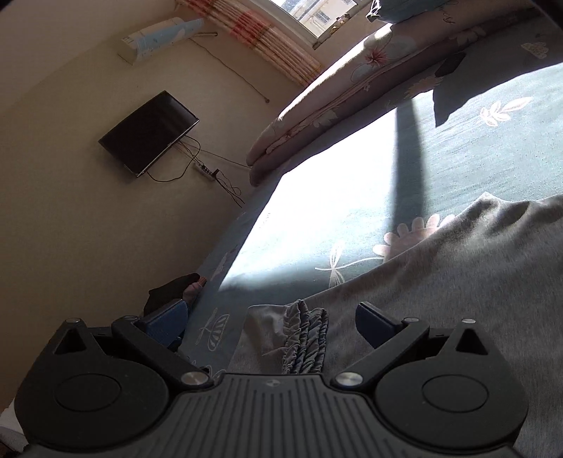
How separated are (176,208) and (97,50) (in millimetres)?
1872

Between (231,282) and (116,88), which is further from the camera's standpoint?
(116,88)

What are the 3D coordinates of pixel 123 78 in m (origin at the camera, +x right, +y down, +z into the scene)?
(-1.299, -1.420, 1.662)

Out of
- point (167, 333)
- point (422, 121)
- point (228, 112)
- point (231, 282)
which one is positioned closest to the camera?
point (167, 333)

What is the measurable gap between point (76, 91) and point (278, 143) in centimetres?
182.0

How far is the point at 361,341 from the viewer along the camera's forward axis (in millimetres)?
265

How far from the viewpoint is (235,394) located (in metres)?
0.051

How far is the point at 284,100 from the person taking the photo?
2.442 meters

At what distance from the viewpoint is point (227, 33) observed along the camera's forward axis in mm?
2148

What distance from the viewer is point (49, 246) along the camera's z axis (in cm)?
125.9

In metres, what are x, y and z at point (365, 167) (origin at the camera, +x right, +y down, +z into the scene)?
(0.203, -0.164, 0.539)

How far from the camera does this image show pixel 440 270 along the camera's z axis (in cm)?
23.2

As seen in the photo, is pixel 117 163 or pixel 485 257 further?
pixel 117 163

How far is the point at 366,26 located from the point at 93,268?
2.841 meters

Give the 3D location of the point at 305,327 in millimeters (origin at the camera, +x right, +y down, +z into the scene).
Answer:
(44, 118, 350)

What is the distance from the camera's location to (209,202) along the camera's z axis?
1.901m

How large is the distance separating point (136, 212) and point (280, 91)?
1.874 m

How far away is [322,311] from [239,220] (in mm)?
917

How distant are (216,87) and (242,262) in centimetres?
209.4

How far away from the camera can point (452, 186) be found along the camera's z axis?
29.5 cm

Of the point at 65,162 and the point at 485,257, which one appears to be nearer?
the point at 485,257

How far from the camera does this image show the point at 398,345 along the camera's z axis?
0.068 metres

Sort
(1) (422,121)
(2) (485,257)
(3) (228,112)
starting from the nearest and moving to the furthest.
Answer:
1. (2) (485,257)
2. (1) (422,121)
3. (3) (228,112)
